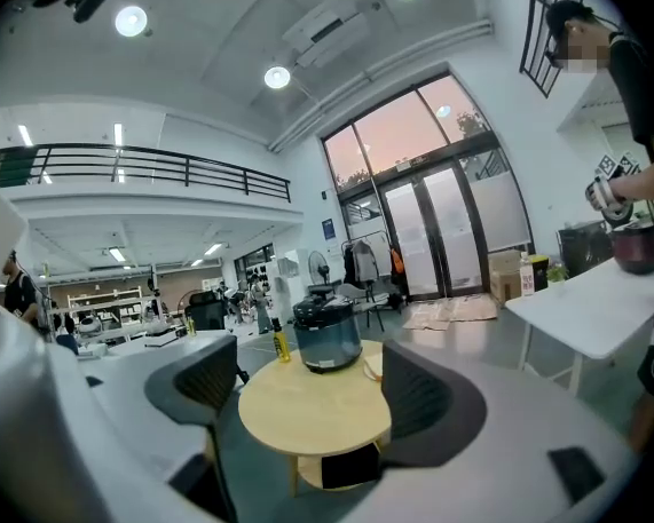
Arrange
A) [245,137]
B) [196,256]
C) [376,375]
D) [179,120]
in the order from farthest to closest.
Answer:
[196,256] → [245,137] → [179,120] → [376,375]

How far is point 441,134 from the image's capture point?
265.0 centimetres

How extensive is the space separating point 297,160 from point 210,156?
227.8 cm

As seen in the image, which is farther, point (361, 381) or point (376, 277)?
point (376, 277)

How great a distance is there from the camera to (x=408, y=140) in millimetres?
3039

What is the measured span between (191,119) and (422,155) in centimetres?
495.9

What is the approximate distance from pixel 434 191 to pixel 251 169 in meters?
3.97

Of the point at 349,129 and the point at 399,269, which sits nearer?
the point at 399,269

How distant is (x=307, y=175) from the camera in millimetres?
4168

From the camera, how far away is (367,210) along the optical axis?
148.08 inches

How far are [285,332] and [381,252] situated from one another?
2537 mm

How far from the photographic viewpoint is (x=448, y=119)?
250.8cm

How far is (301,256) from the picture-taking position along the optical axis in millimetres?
4308

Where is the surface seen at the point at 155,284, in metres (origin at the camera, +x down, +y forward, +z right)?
(0.348, 1.765, -2.403)

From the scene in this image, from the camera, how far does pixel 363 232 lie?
12.698ft

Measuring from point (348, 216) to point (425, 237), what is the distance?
1.76m

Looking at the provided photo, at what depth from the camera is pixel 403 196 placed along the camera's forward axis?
3.27 metres

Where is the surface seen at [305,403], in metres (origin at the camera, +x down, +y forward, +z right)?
(0.415, 0.423, -0.054)

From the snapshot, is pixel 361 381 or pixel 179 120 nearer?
pixel 361 381

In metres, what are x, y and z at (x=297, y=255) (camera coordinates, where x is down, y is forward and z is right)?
(-0.142, 4.261, -0.741)

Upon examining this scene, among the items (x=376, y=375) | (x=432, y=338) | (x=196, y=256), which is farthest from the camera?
(x=196, y=256)

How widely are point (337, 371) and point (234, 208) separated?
128.97 inches

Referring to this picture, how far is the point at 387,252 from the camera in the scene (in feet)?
11.42
